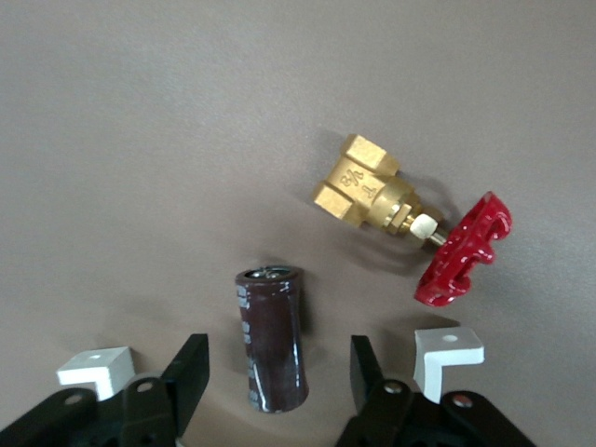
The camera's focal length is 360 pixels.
- If this picture were rotated 180 degrees, would the brown cylindrical electrolytic capacitor end up to the left or right of the red valve at <445, 281>?
- Right
- If the brown cylindrical electrolytic capacitor got shoved away from the red valve at <445, 281>, would it move to the right from the camera's view?
- No
